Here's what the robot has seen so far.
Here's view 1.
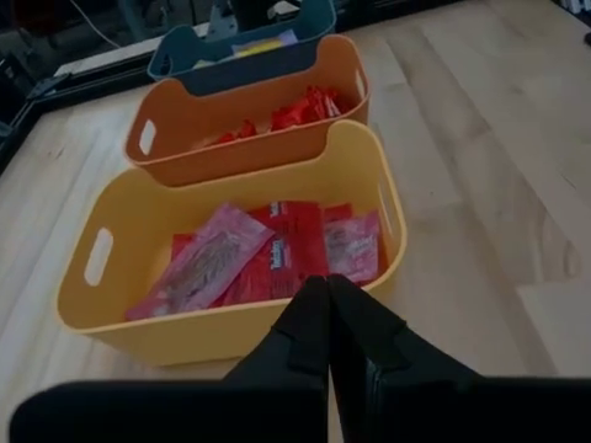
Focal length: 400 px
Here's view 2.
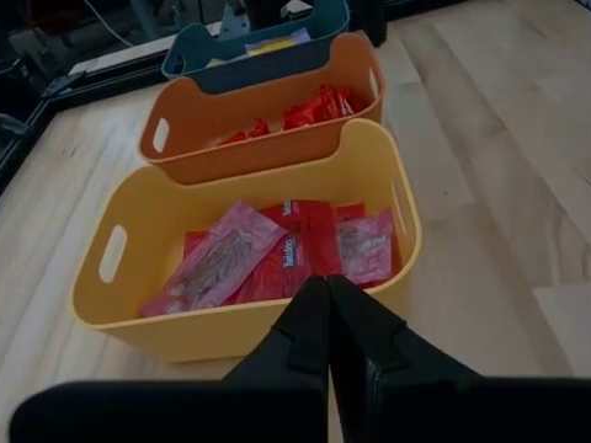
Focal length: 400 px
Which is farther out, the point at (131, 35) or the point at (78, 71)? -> the point at (131, 35)
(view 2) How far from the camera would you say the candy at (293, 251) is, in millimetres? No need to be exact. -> 277 millimeters
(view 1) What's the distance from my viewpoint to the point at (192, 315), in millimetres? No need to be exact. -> 197 millimeters
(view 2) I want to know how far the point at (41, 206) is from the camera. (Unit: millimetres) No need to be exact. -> 452 millimeters
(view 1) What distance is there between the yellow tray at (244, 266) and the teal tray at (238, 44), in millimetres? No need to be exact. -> 350 millimeters
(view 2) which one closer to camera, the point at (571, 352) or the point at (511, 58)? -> the point at (571, 352)
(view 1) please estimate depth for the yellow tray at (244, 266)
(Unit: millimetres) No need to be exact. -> 277 millimeters
